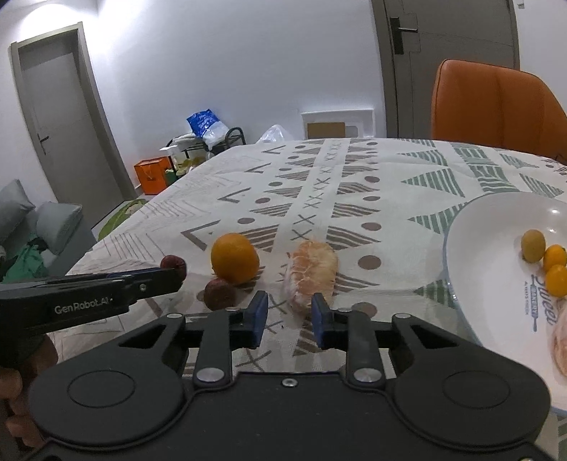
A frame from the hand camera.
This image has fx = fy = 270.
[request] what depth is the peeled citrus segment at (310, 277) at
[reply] In this image, the depth of the peeled citrus segment at (310, 277) is roughly 7.1 inches.
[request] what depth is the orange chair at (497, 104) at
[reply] In this image, the depth of the orange chair at (497, 104) is roughly 18.6 inches.
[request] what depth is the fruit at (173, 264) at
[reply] In this image, the depth of the fruit at (173, 264) is roughly 7.9 inches.
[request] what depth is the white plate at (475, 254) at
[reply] In this image, the depth of the white plate at (475, 254) is roughly 6.2 inches.
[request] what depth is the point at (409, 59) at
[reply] In this image, the depth of the point at (409, 59) is roughly 45.5 inches.
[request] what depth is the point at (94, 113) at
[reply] In this image, the depth of the point at (94, 113) is roughly 75.0 inches.
